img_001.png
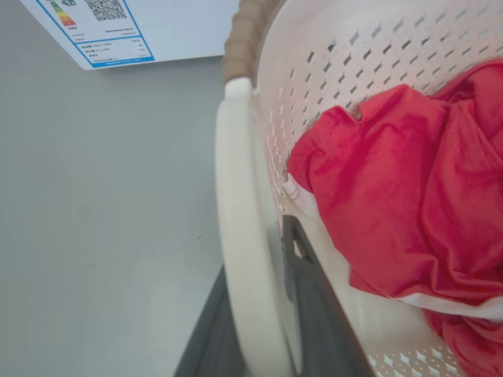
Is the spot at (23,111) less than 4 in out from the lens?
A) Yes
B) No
B) No
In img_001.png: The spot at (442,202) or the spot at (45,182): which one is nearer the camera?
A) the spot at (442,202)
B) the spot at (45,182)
A) the spot at (442,202)
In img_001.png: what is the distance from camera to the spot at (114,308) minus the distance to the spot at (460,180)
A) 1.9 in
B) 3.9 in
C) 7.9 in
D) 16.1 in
A) 1.9 in
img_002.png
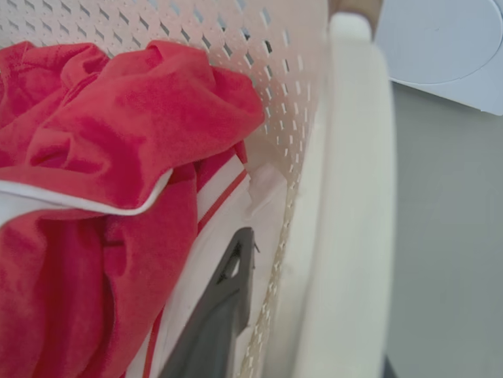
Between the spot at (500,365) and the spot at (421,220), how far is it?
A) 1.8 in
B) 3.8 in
B) 3.8 in
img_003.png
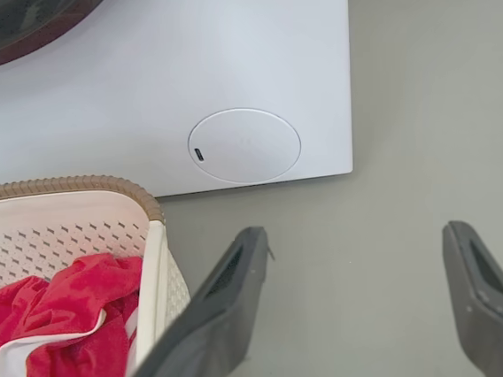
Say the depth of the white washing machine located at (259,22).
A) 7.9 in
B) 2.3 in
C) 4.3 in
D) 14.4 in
D) 14.4 in
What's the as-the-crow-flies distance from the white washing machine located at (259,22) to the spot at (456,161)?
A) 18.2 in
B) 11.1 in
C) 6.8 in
B) 11.1 in
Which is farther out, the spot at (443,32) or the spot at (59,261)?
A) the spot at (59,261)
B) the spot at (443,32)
B) the spot at (443,32)
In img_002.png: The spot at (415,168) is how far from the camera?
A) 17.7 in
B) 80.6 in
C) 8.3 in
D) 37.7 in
C) 8.3 in
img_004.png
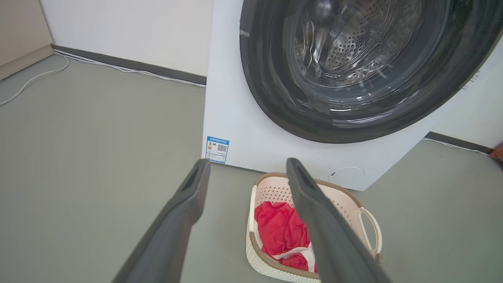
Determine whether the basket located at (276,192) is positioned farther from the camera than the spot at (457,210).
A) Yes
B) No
B) No
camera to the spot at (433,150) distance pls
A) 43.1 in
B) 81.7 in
A) 43.1 in
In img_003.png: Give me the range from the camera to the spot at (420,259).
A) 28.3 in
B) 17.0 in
B) 17.0 in
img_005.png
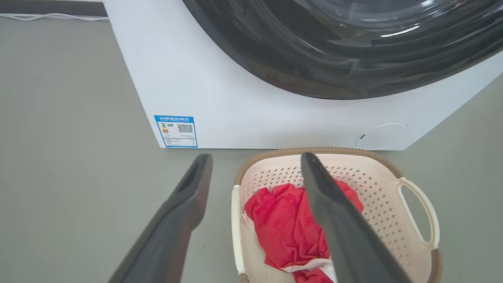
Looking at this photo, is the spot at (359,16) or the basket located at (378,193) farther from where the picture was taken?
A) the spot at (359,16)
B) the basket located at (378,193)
B) the basket located at (378,193)
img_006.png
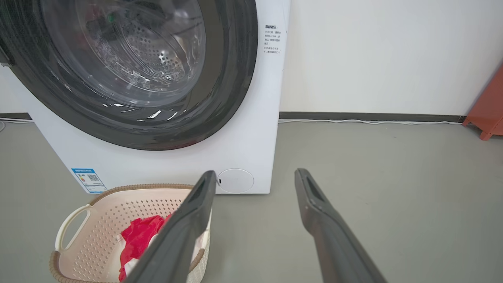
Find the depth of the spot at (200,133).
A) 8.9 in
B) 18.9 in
B) 18.9 in
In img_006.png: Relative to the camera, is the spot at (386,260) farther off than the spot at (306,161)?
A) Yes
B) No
B) No
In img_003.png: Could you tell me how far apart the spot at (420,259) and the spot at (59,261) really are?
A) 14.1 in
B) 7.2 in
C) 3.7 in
A) 14.1 in
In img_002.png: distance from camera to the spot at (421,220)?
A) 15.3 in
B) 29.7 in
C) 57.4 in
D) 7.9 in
D) 7.9 in
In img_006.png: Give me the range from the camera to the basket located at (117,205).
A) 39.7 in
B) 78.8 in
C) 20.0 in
C) 20.0 in
